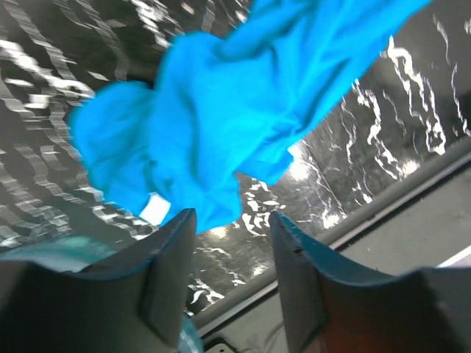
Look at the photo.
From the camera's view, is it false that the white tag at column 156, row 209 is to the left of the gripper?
No
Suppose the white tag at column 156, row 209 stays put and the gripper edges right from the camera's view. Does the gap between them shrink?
No
